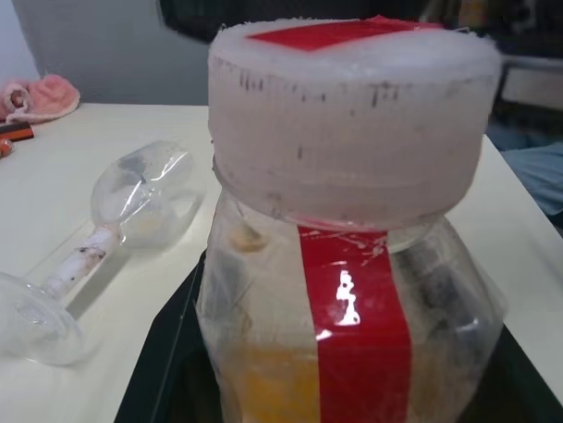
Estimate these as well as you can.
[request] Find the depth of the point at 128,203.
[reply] about 11.5 in
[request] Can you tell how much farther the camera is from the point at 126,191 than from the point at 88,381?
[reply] about 3.7 in
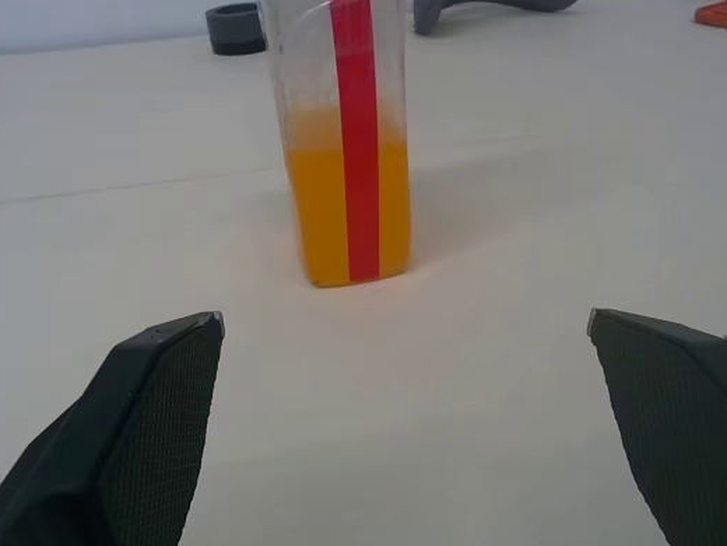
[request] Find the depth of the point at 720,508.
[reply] about 2.7 in
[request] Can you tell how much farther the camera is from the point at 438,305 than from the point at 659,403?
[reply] about 5.0 in
